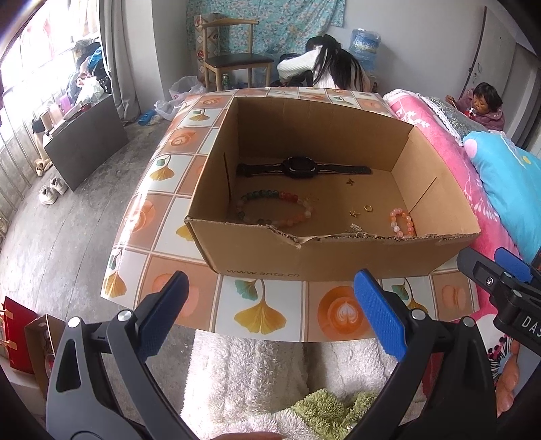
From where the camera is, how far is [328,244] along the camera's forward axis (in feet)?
0.481

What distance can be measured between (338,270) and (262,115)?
239 millimetres

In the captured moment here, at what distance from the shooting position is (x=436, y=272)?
233 millimetres

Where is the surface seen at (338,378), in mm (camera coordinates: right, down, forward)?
(88, 213, 200)

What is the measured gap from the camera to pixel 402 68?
134.8 cm

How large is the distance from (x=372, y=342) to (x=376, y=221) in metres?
0.172

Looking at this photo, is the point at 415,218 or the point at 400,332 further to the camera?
the point at 415,218

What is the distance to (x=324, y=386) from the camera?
20.8 centimetres

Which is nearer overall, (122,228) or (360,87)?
(122,228)

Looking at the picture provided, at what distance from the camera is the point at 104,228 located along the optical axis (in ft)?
2.484

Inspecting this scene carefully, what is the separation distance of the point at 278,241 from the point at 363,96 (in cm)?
69.7

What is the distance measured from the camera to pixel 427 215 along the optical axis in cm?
24.7

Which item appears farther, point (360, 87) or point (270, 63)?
point (270, 63)

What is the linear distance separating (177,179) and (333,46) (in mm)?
1273

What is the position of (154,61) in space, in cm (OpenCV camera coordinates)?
(-86.3, -112.8, 101.7)

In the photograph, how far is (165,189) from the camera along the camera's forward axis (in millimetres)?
297

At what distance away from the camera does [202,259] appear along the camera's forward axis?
0.777 ft
